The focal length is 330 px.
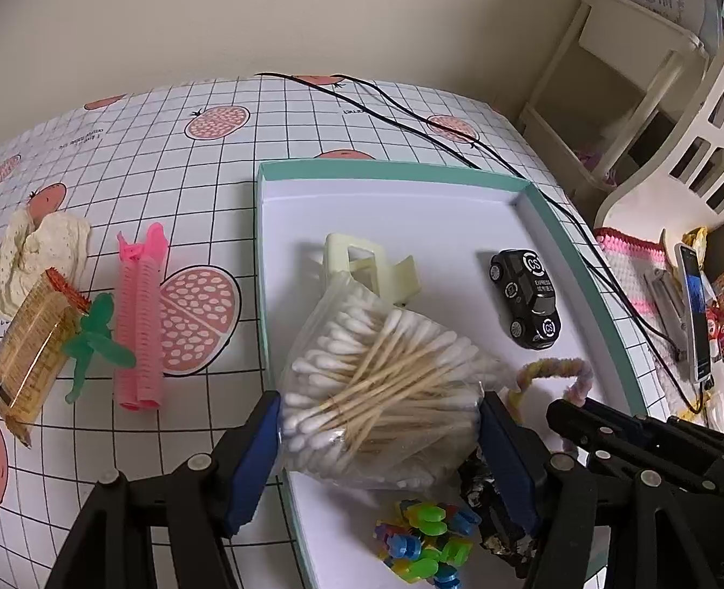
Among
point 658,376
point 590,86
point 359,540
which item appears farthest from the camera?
point 590,86

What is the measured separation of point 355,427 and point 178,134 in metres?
0.30

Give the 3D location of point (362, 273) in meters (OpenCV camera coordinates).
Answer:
(0.000, -0.011, 0.175)

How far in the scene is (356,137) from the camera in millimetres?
291

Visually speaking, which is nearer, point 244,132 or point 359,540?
point 359,540

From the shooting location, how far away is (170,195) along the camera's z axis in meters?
0.21

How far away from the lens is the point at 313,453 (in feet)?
0.33

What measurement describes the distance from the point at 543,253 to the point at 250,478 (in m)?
0.27

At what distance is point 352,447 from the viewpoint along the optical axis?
0.10 metres

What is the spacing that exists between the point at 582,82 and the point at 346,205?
20.97 inches

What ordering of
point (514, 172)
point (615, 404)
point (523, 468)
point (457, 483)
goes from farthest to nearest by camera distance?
1. point (514, 172)
2. point (615, 404)
3. point (457, 483)
4. point (523, 468)

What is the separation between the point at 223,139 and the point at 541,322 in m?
0.29

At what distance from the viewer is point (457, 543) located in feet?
0.32

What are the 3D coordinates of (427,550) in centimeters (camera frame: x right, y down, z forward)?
(2.4, 9.6, 9.6)

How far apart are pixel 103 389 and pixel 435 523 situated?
176 millimetres

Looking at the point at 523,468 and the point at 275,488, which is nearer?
the point at 523,468

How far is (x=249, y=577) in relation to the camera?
0.10 meters

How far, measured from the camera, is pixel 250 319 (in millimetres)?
177

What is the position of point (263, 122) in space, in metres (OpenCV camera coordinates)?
(-0.096, -0.167, 0.281)

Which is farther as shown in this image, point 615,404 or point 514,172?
point 514,172

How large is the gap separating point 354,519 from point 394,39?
51.4 centimetres

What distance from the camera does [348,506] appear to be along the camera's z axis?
13.2 centimetres

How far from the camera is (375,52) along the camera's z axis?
14.70 inches
